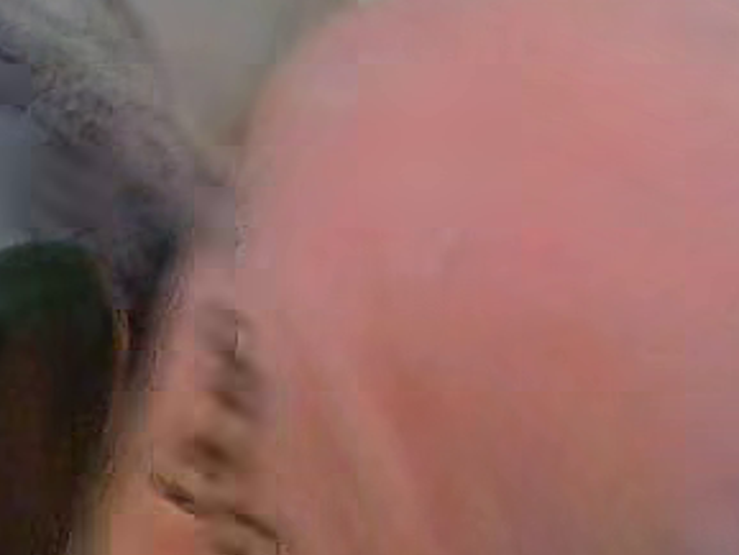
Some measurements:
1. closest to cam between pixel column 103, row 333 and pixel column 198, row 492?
pixel column 103, row 333
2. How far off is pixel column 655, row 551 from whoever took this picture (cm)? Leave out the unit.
16.1
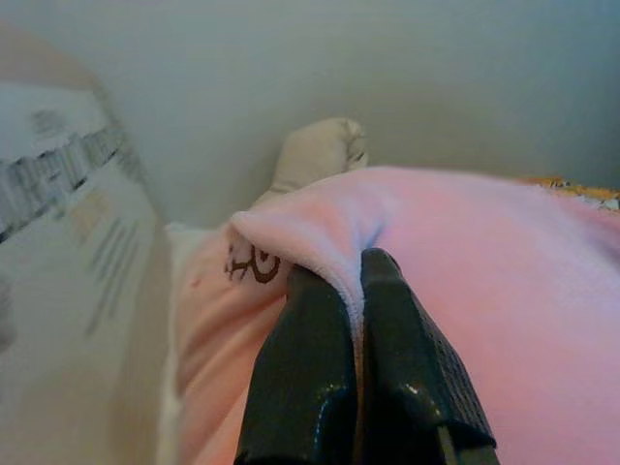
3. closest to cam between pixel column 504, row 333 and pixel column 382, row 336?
pixel column 382, row 336
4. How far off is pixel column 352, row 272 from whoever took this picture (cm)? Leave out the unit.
7.6
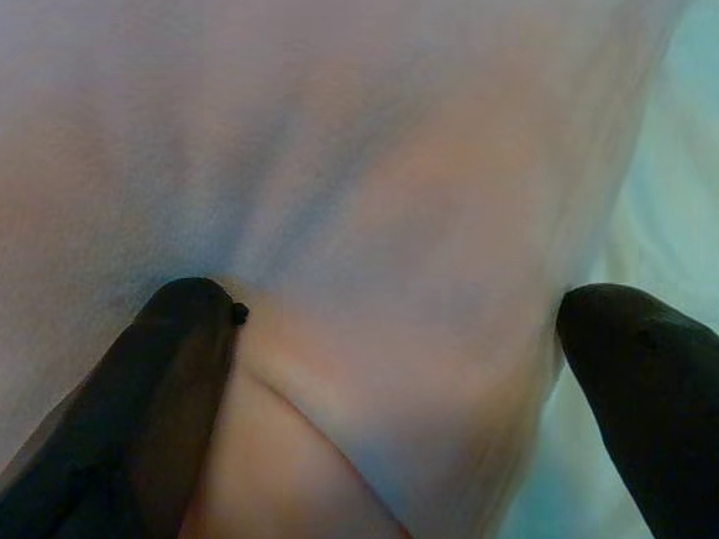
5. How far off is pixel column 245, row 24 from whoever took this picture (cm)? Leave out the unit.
8.0
